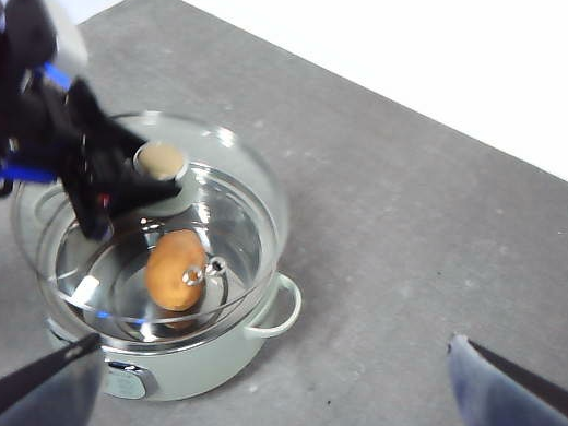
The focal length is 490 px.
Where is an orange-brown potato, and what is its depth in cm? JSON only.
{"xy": [178, 251], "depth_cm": 51.6}
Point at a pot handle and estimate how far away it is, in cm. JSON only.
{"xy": [285, 282], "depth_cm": 49.8}
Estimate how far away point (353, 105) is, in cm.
85.8
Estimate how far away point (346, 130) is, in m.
0.82
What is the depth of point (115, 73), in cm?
86.0
